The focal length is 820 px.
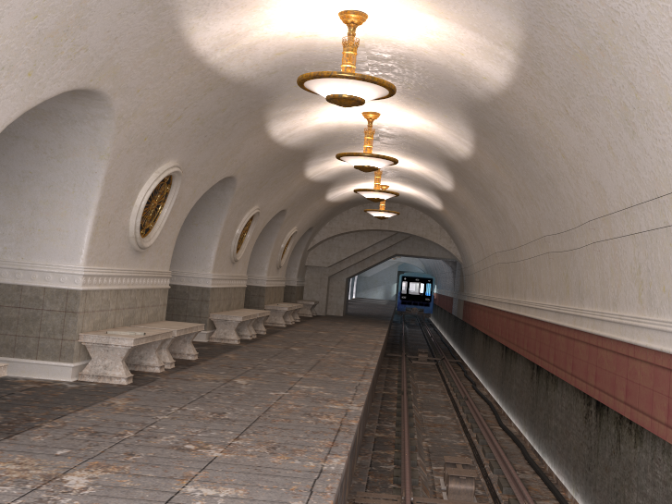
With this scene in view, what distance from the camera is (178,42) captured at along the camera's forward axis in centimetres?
787

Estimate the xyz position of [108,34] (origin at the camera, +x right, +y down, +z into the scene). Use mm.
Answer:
(-1901, -1821, 6910)

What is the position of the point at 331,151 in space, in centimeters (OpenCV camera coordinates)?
(-9, -201, 1627)

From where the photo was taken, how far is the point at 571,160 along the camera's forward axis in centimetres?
843

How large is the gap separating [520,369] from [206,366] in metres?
6.11

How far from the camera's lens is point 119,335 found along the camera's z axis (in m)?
9.25

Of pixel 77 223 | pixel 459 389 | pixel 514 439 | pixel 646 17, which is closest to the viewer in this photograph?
pixel 646 17

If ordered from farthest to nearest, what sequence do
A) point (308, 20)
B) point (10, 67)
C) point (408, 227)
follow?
point (408, 227), point (308, 20), point (10, 67)

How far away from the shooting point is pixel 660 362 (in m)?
6.58

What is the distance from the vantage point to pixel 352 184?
71.8 feet

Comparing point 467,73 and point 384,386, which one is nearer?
point 467,73

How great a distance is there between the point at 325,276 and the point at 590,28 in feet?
77.2

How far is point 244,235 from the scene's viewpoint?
55.5ft

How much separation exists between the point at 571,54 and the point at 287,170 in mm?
10111

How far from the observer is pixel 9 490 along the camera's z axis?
4750 millimetres

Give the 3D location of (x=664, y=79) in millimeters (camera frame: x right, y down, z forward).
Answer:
(2176, -1145, 5280)

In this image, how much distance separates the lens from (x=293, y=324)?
887 inches

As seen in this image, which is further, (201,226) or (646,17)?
(201,226)

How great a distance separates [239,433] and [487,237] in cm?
1208

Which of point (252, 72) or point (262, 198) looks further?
point (262, 198)

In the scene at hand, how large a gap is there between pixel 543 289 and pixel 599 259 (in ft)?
12.0

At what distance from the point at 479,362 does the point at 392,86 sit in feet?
49.9

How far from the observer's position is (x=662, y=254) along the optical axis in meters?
6.50
